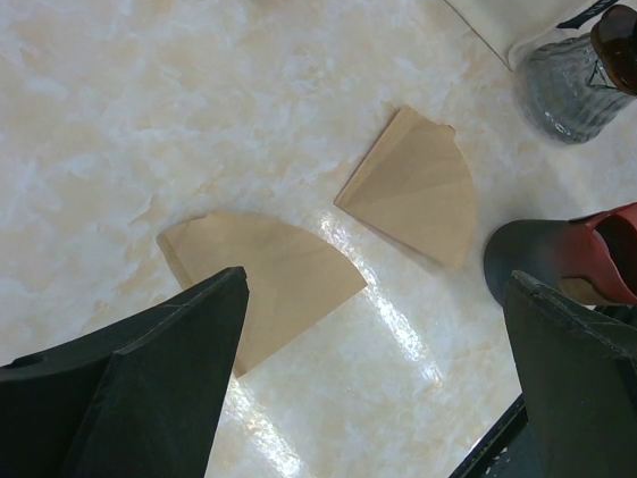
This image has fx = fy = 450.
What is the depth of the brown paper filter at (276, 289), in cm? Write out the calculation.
Physical span: about 10.0 cm
Edge pixels: (230, 214), (303, 331)
Span in pixels = sqrt((303 - 230)^2 + (331 - 214)^2) = 138 px
Depth = focal length * physical span / span in pixels = 450 * 10.0 / 138 = 32.6 cm
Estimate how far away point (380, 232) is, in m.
0.374
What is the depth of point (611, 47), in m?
0.370
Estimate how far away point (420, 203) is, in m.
0.365
